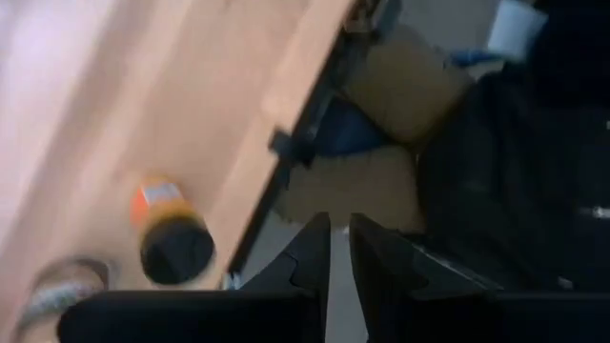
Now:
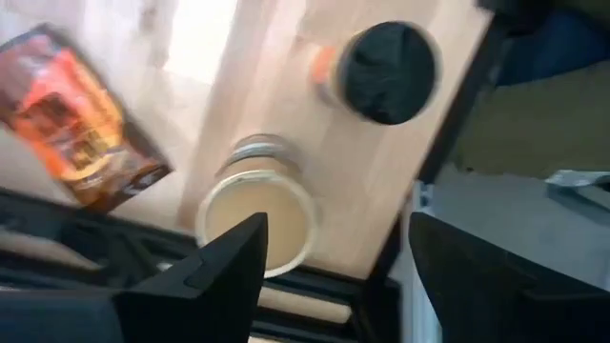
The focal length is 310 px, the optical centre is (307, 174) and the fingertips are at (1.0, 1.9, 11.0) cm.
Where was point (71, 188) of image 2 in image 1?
out of view
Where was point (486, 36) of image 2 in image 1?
[273, 176]
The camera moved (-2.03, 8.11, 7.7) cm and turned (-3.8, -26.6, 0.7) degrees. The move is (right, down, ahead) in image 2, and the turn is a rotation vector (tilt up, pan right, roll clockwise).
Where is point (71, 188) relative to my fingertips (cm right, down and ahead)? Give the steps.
In image 1: out of view, so can't triangulate
Depth by eye ~ 23.7 cm
Right of the camera ~ -18.3 cm
Down from the camera ~ 1.1 cm
From the fingertips = (right, down, depth) - fingertips = (-18.3, 1.1, 23.7) - (1.0, 1.9, 11.0) = (-19.3, -0.8, 12.7) cm
Between the fingers? no
